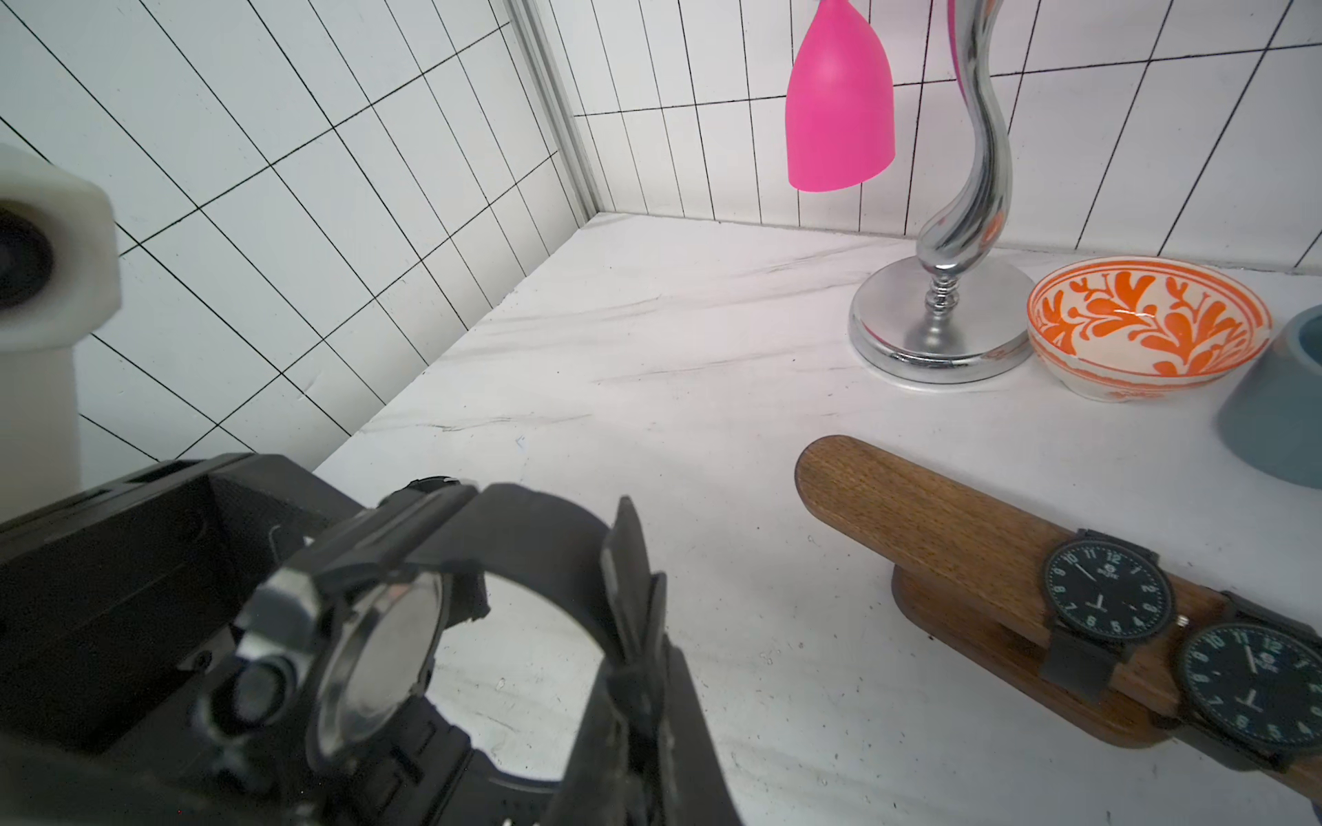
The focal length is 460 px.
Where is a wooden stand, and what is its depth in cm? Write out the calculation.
Pixel: (966, 546)
Opposite edges: (951, 645), (1033, 515)
Size in the image = √((1033 − 951)² + (645 − 515)²) = 154 px
Real size ≈ 8.3 cm
Depth = focal length × real size / size in the image = 460 × 8.3 / 154 = 24.8 cm
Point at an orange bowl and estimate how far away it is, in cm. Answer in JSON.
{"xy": [1140, 328], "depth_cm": 34.5}
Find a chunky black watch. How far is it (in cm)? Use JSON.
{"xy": [1104, 580], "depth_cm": 21.9}
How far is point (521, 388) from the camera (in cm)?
55.8
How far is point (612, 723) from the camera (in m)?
0.07
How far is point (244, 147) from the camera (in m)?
0.49
